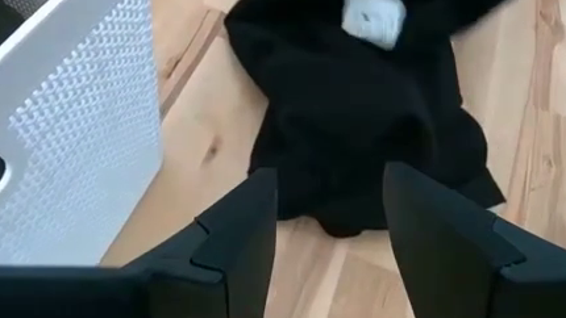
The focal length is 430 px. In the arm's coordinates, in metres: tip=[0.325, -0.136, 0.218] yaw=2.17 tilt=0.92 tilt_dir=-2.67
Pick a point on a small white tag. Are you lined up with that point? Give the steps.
Small white tag: pixel (373, 16)
Spot straight below the gripper: (251, 311)
Offset right in the image ≈ 0.089 m
Offset up in the image ≈ 0.229 m
Image right, in the arm's axes = (cos(yaw), sin(yaw)) = (cos(2.17), sin(2.17)) = (-0.564, 0.826)
Image up, in the arm's axes = (-sin(yaw), cos(yaw)) = (-0.826, -0.564)
Move = offset right × image right + offset up × image up = 0.089 × (-0.564, 0.826) + 0.229 × (-0.826, -0.564) = (-0.239, -0.056) m
New position = tip + move = (0.325, -0.136) + (-0.239, -0.056) = (0.086, -0.192) m
Distance to move = √((-0.239)² + (-0.056)²) = 0.245 m
Lined up (within 0.02 m)? 0.245 ≥ 0.02, so no
